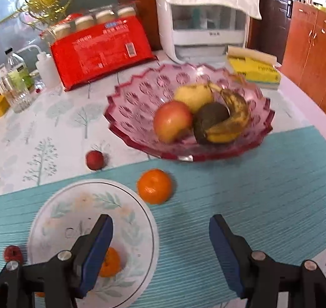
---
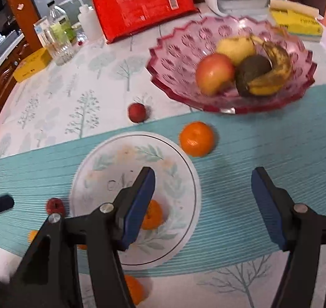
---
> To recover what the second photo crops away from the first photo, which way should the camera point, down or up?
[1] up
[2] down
[1]
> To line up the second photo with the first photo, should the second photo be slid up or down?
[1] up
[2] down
[2]
